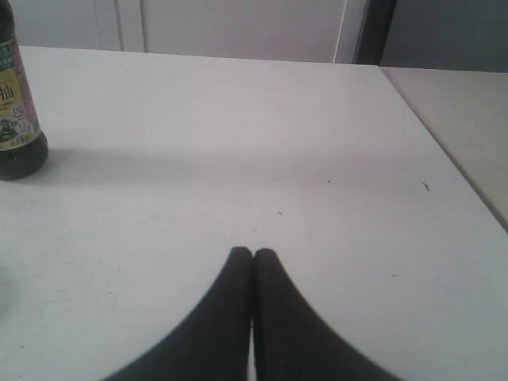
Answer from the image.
| end effector tip to the bottle at <17, 119> distance | 13.0 inches |
